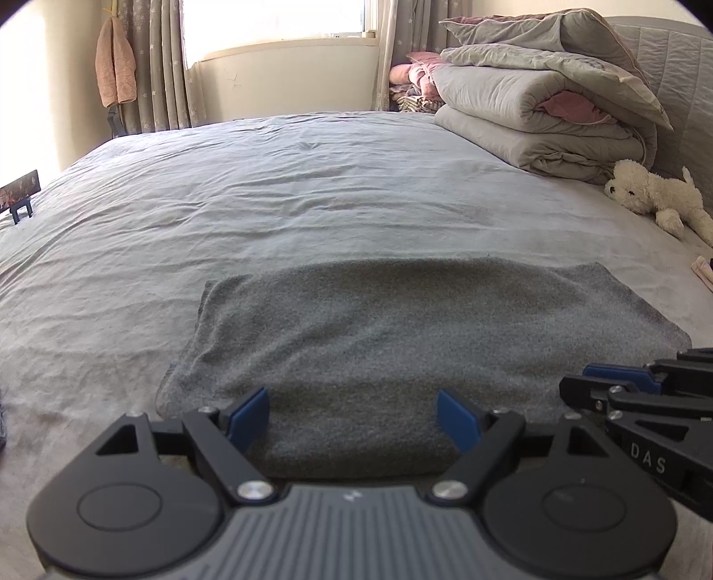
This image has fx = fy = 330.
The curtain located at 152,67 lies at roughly 57.5 in from the camera.
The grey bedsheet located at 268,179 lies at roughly 18.8 in from the camera.
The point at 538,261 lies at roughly 12.0 in from the camera.
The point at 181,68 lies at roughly 61.0 in from the camera.
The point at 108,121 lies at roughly 60.8 in from the camera.
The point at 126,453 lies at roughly 2.9 in from the camera.
